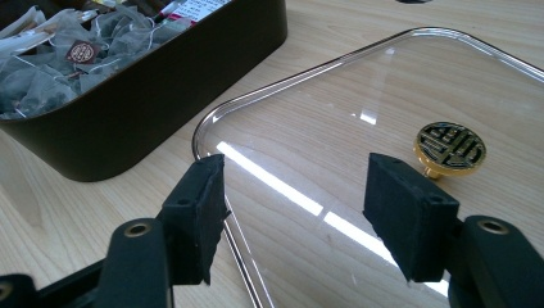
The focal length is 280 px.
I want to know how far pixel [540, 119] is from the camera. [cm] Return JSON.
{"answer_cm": 18.2}

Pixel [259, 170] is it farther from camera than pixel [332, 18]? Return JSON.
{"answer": false}

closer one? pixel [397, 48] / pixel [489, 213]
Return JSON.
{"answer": "pixel [489, 213]"}

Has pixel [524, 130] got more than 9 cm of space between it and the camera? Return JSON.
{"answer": true}

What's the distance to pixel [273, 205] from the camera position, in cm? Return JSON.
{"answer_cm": 16.8}

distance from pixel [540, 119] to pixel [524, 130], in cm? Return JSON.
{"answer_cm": 1.5}

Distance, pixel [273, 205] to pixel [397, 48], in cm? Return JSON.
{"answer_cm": 18.8}

